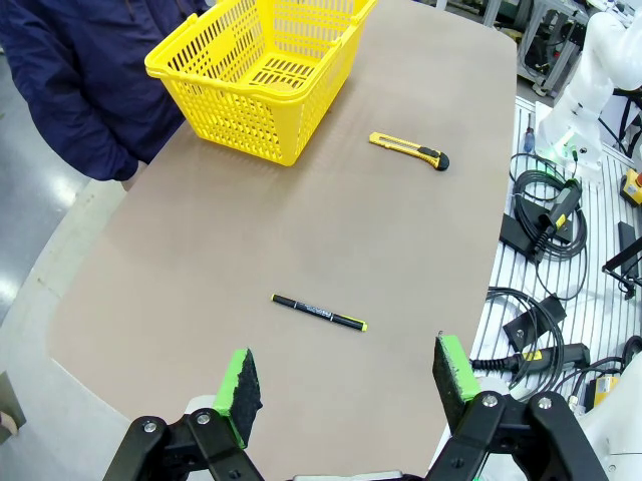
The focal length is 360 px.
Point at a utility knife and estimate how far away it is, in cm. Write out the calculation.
Position in the image: (407, 149)
Opposite edges: (371, 133), (448, 164)
Size in the image = √((448 - 371)² + (164 - 133)²) = 83 px
True size ≈ 14.5 cm
Distance from the camera = focal length × true size / size in the image = 360 × 14.5 / 83 = 62.9 cm
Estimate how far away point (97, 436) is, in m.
1.134
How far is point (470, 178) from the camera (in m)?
0.590
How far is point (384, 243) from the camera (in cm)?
53.3
